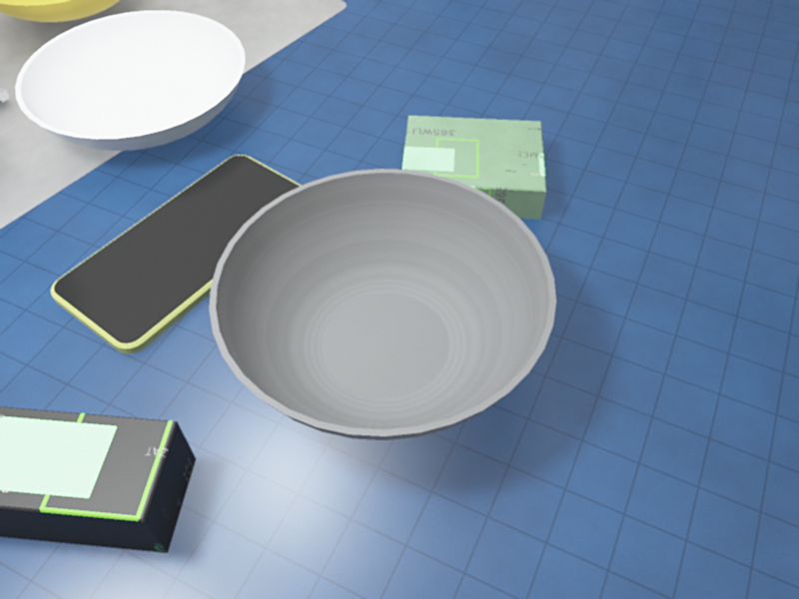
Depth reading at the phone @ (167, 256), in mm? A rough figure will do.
413
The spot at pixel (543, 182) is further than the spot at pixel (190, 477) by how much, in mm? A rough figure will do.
94
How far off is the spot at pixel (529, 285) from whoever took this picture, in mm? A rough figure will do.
355
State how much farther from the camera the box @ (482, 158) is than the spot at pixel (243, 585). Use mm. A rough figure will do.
139
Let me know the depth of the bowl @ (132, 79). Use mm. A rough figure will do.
532
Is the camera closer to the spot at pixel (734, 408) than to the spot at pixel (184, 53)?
Yes.
